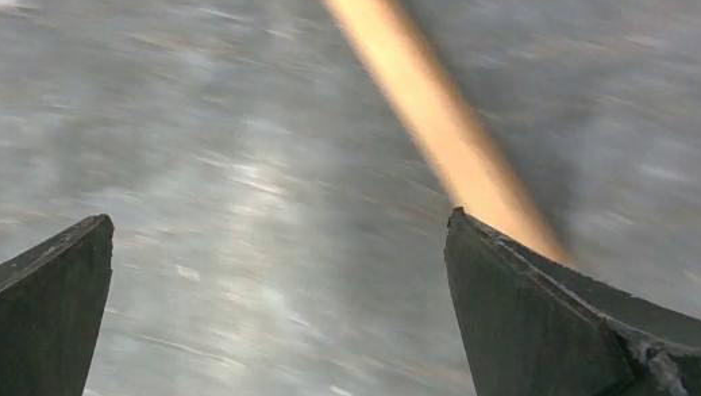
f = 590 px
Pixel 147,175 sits 24.8 centimeters from the camera.
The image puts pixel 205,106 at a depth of 24.0 centimeters.
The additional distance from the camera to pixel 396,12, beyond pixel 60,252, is 10.5 centimeters.
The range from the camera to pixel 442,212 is 22.5 centimeters.
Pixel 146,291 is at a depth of 25.2 centimeters.
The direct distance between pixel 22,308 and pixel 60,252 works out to 1.8 centimeters.
